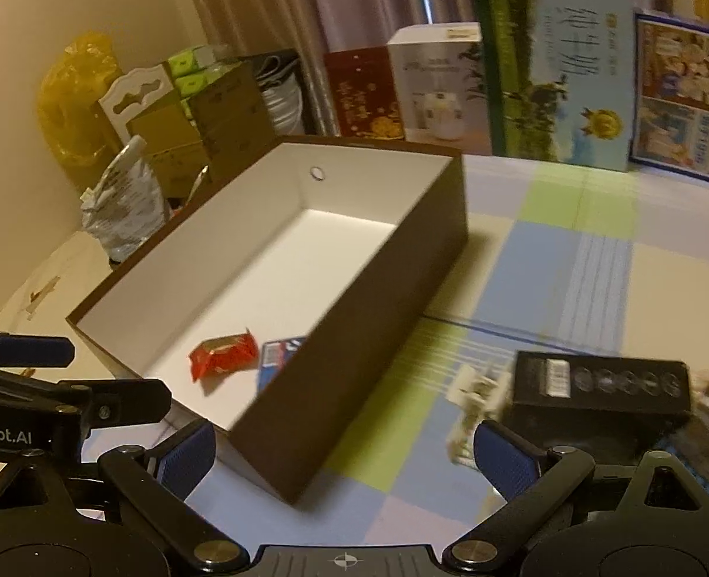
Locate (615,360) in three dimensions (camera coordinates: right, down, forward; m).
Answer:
(0.173, 0.045, 0.252)

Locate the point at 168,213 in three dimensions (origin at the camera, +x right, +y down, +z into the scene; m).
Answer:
(-0.545, -0.226, 1.204)

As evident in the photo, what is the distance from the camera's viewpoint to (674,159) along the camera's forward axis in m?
0.492

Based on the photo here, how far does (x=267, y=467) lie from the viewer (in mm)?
263

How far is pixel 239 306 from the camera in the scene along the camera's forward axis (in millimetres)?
485

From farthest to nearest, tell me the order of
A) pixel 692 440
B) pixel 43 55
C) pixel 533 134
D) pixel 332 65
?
pixel 43 55 > pixel 332 65 > pixel 533 134 > pixel 692 440

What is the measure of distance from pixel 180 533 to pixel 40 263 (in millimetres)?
1798

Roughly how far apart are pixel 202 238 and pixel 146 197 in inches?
31.90

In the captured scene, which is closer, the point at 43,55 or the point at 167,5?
the point at 43,55

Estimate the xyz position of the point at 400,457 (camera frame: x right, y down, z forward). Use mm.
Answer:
(36, 129, 320)

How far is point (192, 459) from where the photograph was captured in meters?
0.104

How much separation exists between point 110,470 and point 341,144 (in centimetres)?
46.6

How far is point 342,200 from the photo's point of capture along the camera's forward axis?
0.555 metres

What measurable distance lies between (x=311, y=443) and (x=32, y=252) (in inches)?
63.69

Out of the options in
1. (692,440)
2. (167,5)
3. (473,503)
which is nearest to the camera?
(692,440)

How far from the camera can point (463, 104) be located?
57.5 centimetres

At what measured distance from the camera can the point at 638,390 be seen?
231 mm

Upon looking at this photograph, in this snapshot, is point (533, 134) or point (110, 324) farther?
point (533, 134)

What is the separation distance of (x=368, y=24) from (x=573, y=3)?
1239mm

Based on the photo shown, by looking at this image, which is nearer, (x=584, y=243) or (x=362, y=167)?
(x=584, y=243)

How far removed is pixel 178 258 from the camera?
0.451 m

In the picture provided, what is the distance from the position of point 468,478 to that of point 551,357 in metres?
0.108

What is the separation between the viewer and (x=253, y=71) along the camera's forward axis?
4.724ft
